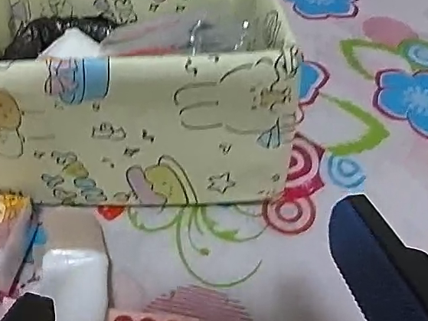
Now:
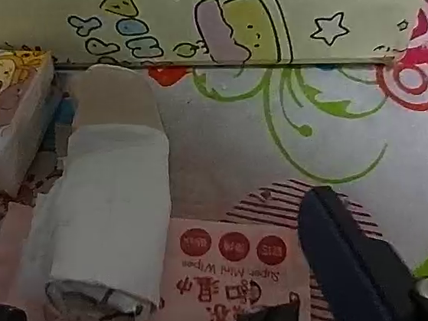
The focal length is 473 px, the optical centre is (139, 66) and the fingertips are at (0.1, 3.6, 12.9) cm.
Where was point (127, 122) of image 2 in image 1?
[81, 248]
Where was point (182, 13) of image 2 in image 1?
[118, 175]
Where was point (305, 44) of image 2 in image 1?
[204, 192]
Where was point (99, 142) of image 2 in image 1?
[62, 261]
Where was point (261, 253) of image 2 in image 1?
out of view
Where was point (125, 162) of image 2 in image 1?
[79, 274]
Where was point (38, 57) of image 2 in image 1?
[21, 200]
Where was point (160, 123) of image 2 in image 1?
[103, 247]
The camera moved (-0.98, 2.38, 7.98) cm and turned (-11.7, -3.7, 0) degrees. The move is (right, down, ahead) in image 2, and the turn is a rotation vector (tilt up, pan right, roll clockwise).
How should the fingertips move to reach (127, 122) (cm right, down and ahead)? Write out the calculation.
Match in image 1: (81, 248)
Lens distortion: too large to triangulate
Estimated depth ≈ 14.5 cm
Right of the camera = (x - centre x) * depth / focal length = (127 - 139) * 14.5 / 473 = -0.4 cm
Down from the camera = (y - centre y) * depth / focal length = (122 - 66) * 14.5 / 473 = 1.7 cm
Offset = (right, down, depth) - fingertips = (-0.4, 1.7, 14.5) - (0.1, 3.6, 12.9) = (-0.5, -1.9, 1.6) cm
Between the fingers? no
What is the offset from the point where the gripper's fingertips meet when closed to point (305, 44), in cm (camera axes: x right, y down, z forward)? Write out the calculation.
Match in image 1: (204, 192)
Lens distortion: small
Without the rotation = (204, 192) rotated by (11.7, 3.7, 0) degrees = (233, 93)
Disparity in x = 233 - 305 = -72 px
Pixels from centre = 233 - 139 = 94 px
Depth = (focal length * move right - pixels from centre * move ahead) / disparity = (473 * (-0.98) - 94 * 7.98) / (-72) = (-463.54 - 750.12) / (-72) = -1213.66 / (-72) = 16.9 cm
Right of the camera ≈ 6.2 cm
Down from the camera ≈ -0.8 cm
Offset = (right, down, depth) - fingertips = (6.2, -0.8, 16.9) - (0.1, 3.6, 12.9) = (6.1, -4.4, 4.0) cm
Between the fingers? no
